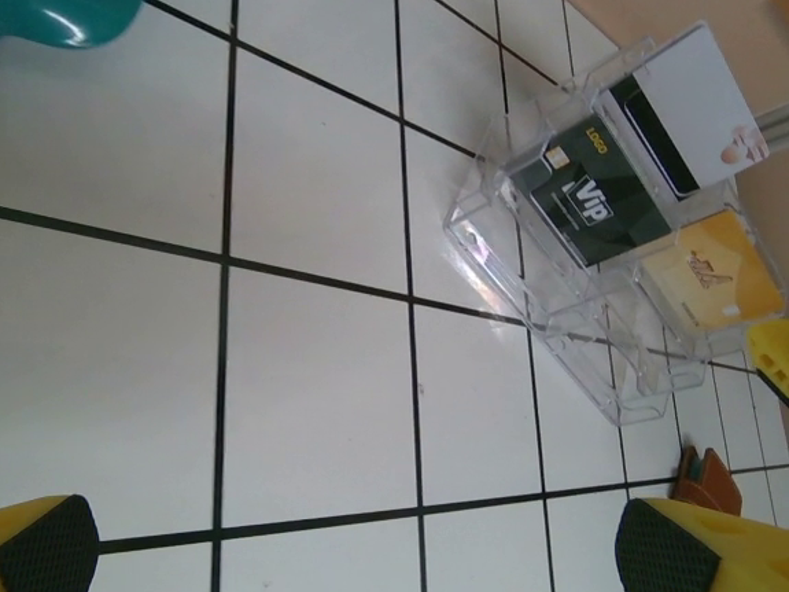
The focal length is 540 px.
Query: From the camera's view, if the gripper moved a little leftward, would the space between it and the dark card at pixel (592,205) get smaller or larger?
Result: Larger
Query: Someone who gets it wrong says the dark card at pixel (592,205) is on which side of the gripper in the camera view, right or left?
Result: Left
Query: Sliding the camera sideways to centre the white card at pixel (688,95), which way should it move, left or right?
Result: Right
